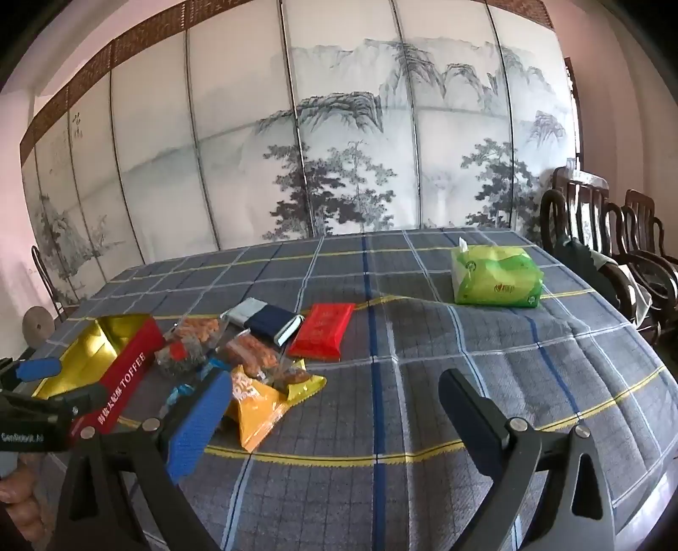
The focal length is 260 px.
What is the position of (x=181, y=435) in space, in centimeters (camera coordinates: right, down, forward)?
(-4.7, 4.3, 6.1)

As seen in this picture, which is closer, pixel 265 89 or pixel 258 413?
pixel 258 413

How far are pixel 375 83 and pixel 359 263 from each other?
872 millimetres

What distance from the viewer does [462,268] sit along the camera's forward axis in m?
0.322

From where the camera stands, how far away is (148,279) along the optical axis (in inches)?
23.24

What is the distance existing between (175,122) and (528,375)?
144.5cm

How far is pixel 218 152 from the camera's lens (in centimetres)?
95.1

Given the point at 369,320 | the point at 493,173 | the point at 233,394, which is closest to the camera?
the point at 233,394

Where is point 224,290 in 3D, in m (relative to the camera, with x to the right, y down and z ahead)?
(-0.208, -0.005, 0.463)

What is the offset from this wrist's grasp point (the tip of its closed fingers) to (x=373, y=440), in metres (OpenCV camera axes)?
(0.031, 0.082, 0.054)

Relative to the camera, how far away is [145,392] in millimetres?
241

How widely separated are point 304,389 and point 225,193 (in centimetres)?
109.6

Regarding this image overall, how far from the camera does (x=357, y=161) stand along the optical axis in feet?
3.198

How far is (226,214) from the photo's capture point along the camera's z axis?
1.107 metres

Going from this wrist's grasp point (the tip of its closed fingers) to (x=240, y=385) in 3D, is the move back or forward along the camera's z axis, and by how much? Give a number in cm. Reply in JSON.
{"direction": "forward", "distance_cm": 7.0}

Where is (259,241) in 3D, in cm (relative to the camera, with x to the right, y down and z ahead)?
(-34.7, -23.9, 116.4)

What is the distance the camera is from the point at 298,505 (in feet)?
0.458

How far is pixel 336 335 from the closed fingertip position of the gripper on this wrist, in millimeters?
162

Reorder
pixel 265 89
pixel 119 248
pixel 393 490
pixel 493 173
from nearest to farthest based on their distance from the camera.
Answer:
1. pixel 393 490
2. pixel 265 89
3. pixel 493 173
4. pixel 119 248

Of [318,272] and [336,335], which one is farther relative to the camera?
[318,272]

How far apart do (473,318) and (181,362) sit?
1.143 feet

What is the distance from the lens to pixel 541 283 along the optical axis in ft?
0.892

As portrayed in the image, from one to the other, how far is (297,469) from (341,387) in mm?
92

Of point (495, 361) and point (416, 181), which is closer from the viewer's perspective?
point (495, 361)

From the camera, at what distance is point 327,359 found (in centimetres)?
27.3

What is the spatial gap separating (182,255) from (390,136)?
3.805 ft

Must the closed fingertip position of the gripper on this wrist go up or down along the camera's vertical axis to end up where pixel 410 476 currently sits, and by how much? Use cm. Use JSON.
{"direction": "down", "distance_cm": 9.7}
